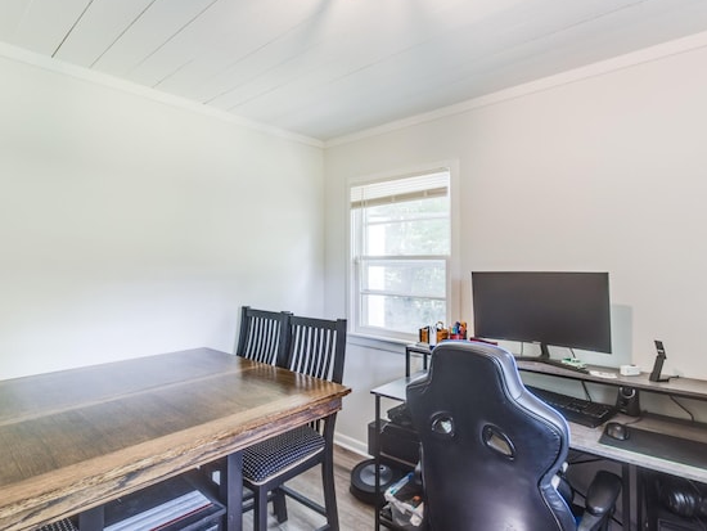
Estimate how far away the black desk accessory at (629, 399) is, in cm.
182.7
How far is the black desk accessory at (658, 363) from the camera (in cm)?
174.0
